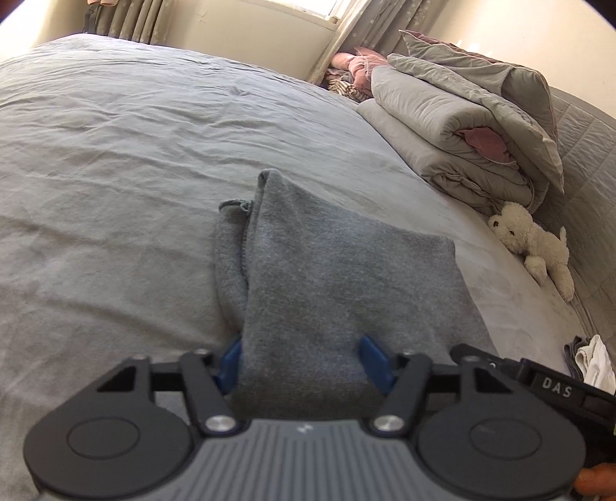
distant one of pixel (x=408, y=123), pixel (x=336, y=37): pixel (x=336, y=37)
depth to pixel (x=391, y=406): 66 mm
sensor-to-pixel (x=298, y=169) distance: 355 mm
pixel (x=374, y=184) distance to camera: 433 mm
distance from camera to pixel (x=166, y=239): 184 mm
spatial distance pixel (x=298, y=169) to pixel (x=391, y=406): 334 mm
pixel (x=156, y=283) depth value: 158 mm
